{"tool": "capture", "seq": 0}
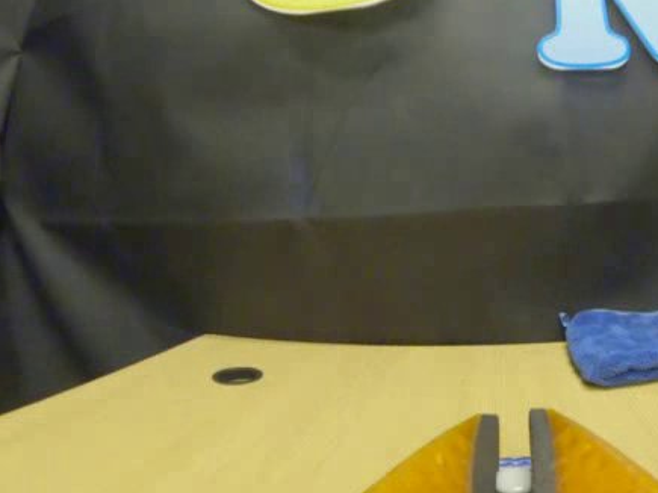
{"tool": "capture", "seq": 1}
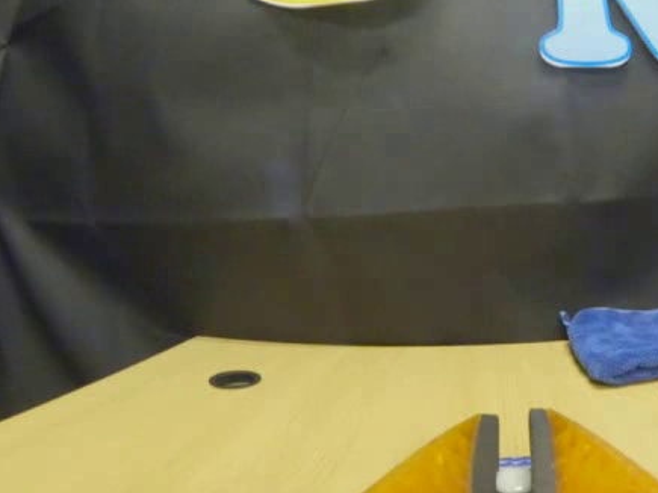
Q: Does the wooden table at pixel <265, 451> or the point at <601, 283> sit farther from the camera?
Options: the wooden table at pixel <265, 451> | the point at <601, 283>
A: the point at <601, 283>
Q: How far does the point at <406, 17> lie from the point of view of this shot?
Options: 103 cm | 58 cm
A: 58 cm
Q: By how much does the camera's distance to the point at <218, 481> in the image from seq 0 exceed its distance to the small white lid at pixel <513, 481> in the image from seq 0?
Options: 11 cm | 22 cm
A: 22 cm
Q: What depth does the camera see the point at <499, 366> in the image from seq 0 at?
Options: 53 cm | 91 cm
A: 53 cm
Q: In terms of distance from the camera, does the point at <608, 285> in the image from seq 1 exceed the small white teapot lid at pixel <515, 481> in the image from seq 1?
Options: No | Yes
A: Yes
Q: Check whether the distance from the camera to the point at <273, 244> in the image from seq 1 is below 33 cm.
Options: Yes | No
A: No
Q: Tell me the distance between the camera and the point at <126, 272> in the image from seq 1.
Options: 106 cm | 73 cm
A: 73 cm
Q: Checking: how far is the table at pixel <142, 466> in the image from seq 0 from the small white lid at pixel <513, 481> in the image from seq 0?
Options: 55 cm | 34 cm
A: 34 cm
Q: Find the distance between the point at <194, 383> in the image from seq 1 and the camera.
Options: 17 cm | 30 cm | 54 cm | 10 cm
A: 54 cm
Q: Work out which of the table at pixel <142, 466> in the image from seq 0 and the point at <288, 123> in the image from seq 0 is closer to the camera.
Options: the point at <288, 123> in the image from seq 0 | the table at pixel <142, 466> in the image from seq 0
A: the table at pixel <142, 466> in the image from seq 0
